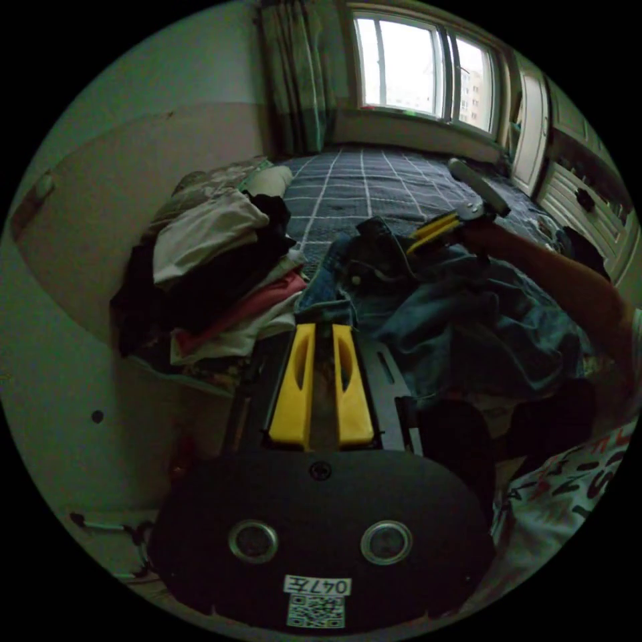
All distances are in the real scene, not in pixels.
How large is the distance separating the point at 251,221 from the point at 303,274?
158 mm

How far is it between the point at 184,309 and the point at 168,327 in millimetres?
43

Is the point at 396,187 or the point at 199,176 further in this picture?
the point at 396,187

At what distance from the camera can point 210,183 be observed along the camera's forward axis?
0.46m

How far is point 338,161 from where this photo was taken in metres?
1.02

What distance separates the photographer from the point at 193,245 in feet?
0.83

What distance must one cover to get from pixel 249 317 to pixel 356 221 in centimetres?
43.2

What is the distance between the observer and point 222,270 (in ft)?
0.83

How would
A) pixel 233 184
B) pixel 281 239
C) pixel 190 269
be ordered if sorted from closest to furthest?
1. pixel 190 269
2. pixel 281 239
3. pixel 233 184

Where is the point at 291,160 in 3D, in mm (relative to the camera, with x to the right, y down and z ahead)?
(-264, -1317, 1148)

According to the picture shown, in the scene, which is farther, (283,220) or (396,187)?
(396,187)

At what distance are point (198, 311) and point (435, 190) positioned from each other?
110.4 cm

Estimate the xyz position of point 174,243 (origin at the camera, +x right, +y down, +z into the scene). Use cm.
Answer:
(-26.8, -14.8, 25.5)

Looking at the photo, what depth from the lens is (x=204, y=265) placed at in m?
0.24

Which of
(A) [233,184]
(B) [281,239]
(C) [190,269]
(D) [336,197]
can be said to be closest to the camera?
(C) [190,269]

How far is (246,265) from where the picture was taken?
0.922 ft

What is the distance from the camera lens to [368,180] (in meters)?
0.76

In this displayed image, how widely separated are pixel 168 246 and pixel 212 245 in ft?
0.37

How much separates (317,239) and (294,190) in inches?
18.20

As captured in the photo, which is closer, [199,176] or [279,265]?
[279,265]

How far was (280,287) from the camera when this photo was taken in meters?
0.33

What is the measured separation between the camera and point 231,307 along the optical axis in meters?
0.30

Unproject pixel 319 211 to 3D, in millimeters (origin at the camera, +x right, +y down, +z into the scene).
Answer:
(-18, -395, 587)
